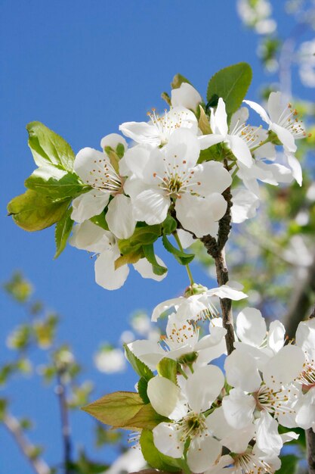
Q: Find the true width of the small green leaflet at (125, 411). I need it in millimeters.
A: 10 millimeters
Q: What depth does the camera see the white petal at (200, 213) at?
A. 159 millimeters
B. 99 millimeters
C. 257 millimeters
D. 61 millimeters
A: C
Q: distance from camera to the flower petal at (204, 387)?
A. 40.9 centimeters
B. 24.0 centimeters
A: B
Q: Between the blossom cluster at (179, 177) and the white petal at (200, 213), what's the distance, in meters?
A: 0.012 meters
